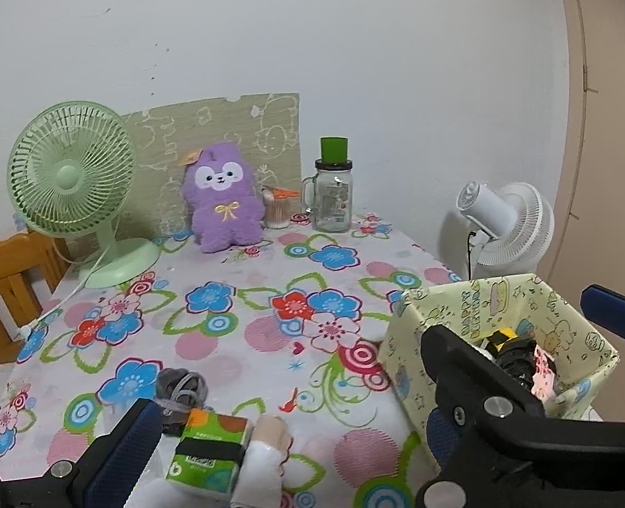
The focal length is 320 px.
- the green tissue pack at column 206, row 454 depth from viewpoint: 20.2 cm.
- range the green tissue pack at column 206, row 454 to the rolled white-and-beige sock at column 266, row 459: 4.8 cm.
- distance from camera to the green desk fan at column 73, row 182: 35.4 cm.
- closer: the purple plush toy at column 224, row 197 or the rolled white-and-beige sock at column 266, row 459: The rolled white-and-beige sock.
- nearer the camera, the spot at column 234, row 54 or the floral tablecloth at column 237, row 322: The floral tablecloth at column 237, row 322.
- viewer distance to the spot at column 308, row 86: 64.3 cm.
